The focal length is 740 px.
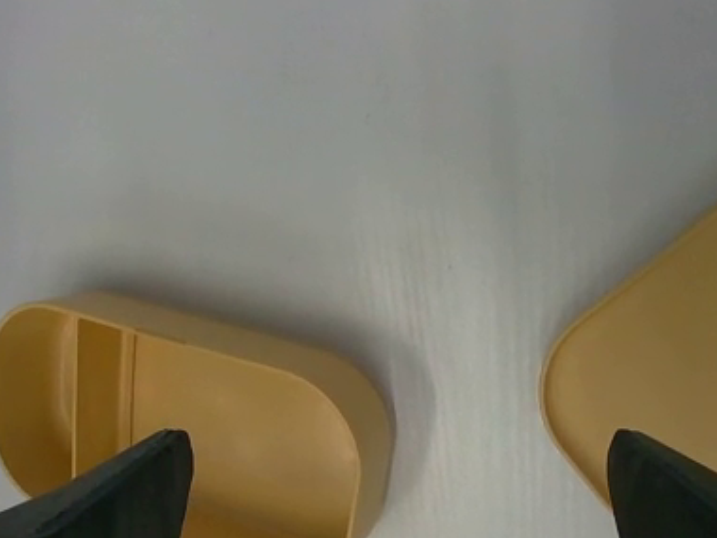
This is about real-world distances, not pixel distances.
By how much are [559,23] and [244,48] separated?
128mm

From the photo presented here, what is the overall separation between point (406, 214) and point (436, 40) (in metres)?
0.066

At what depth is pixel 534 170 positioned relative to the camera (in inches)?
10.86

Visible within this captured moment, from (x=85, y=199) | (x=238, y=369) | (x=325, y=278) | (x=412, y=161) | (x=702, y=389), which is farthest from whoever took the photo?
(x=85, y=199)

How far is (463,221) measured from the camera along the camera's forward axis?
290 mm

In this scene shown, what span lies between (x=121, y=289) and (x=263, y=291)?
0.078 meters

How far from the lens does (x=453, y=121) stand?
0.938 ft

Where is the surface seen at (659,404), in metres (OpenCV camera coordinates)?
(0.111, 0.050, 0.262)

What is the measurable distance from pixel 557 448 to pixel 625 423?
0.027 metres

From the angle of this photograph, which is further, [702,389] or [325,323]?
[325,323]

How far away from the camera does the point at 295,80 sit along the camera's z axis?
12.21 inches

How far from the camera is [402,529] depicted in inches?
12.57

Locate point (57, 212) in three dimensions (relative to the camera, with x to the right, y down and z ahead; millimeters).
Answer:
(-145, -26, 370)

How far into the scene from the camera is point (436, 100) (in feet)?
0.943

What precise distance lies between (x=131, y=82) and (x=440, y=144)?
14.6cm

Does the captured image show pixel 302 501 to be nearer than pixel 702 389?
No

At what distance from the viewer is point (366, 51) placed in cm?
29.6

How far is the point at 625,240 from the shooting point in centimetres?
26.6

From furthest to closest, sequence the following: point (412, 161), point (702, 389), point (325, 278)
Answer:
1. point (325, 278)
2. point (412, 161)
3. point (702, 389)

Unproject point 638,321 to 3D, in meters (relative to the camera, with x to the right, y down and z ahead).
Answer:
(0.102, 0.019, 0.262)

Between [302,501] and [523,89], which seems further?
[302,501]

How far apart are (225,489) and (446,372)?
13.0 cm

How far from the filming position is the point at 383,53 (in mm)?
293
